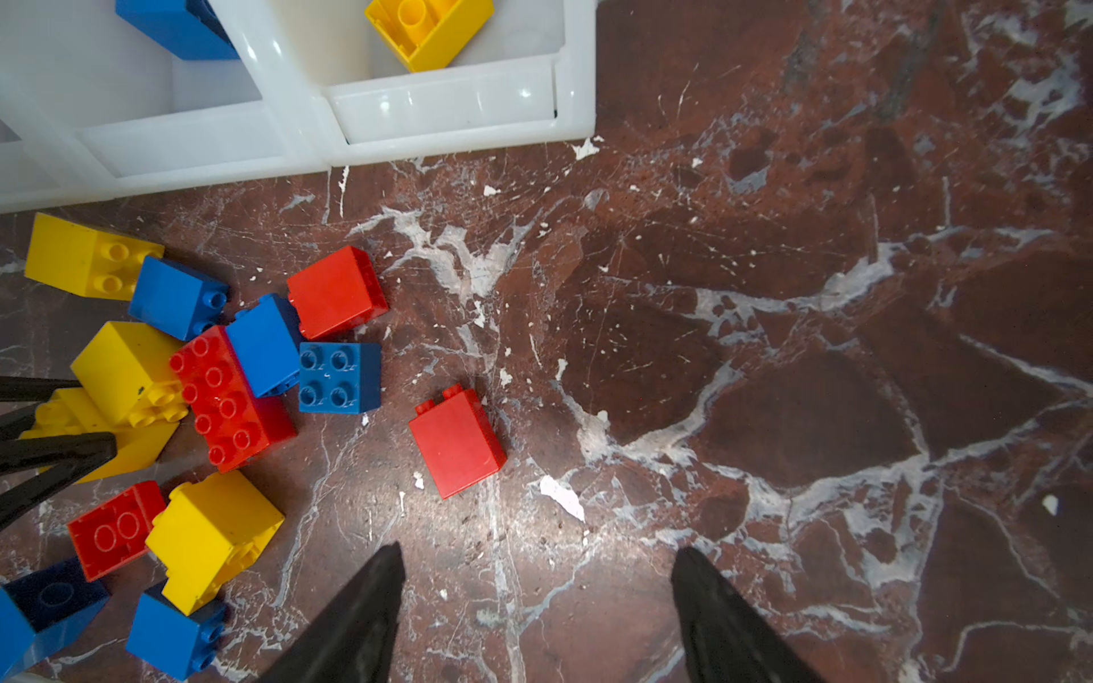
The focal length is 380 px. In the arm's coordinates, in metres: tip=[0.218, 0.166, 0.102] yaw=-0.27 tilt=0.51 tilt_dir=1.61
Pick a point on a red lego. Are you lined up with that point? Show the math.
Red lego: pixel (453, 432)
Where the gripper would land: (563, 456)
Offset right in the picture ≈ -0.050 m
Offset up in the picture ≈ 0.013 m
Picture right, in the arm's axes = (cos(yaw), sin(yaw)) = (cos(-0.27), sin(-0.27)) = (0.964, -0.267)
Picture up, in the arm's axes = (-sin(yaw), cos(yaw)) = (0.267, 0.964)
Move = offset right * picture right + offset up * picture up = -0.050 * (0.964, -0.267) + 0.013 * (0.267, 0.964) = (-0.045, 0.026) m
Target = tip + move = (0.218, 0.166) + (-0.045, 0.026) = (0.173, 0.192) m
Distance to move = sqrt((-0.045)^2 + 0.026^2) = 0.052 m
Lined up (within 0.02 m)? 0.052 >= 0.02, so no
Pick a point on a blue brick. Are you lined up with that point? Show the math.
Blue brick: pixel (172, 638)
Where the gripper would land: (563, 456)
Offset right in the picture ≈ -0.206 m
Offset up in the picture ≈ -0.092 m
Picture right, in the arm's axes = (cos(yaw), sin(yaw)) = (cos(-0.27), sin(-0.27)) = (0.964, -0.267)
Picture up, in the arm's axes = (-sin(yaw), cos(yaw)) = (0.267, 0.964)
Move = offset right * picture right + offset up * picture up = -0.206 * (0.964, -0.267) + (-0.092) * (0.267, 0.964) = (-0.223, -0.034) m
Target = tip + move = (0.218, 0.166) + (-0.223, -0.034) = (-0.005, 0.132) m
Distance to move = sqrt((-0.223)^2 + (-0.034)^2) = 0.226 m
Lined up (within 0.02 m)? 0.226 >= 0.02, so no
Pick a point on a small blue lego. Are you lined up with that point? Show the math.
Small blue lego: pixel (180, 300)
Where the gripper would land: (563, 456)
Offset right in the picture ≈ -0.198 m
Offset up in the picture ≈ 0.075 m
Picture right, in the arm's axes = (cos(yaw), sin(yaw)) = (cos(-0.27), sin(-0.27)) = (0.964, -0.267)
Picture up, in the arm's axes = (-sin(yaw), cos(yaw)) = (0.267, 0.964)
Move = offset right * picture right + offset up * picture up = -0.198 * (0.964, -0.267) + 0.075 * (0.267, 0.964) = (-0.171, 0.125) m
Target = tip + move = (0.218, 0.166) + (-0.171, 0.125) = (0.047, 0.291) m
Distance to move = sqrt((-0.171)^2 + 0.125^2) = 0.212 m
Lined up (within 0.02 m)? 0.212 >= 0.02, so no
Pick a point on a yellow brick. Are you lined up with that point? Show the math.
Yellow brick: pixel (81, 259)
Where the gripper would land: (563, 456)
Offset right in the picture ≈ -0.235 m
Offset up in the picture ≈ 0.093 m
Picture right, in the arm's axes = (cos(yaw), sin(yaw)) = (cos(-0.27), sin(-0.27)) = (0.964, -0.267)
Picture up, in the arm's axes = (-sin(yaw), cos(yaw)) = (0.267, 0.964)
Move = offset right * picture right + offset up * picture up = -0.235 * (0.964, -0.267) + 0.093 * (0.267, 0.964) = (-0.202, 0.152) m
Target = tip + move = (0.218, 0.166) + (-0.202, 0.152) = (0.016, 0.318) m
Distance to move = sqrt((-0.202)^2 + 0.152^2) = 0.253 m
Lined up (within 0.02 m)? 0.253 >= 0.02, so no
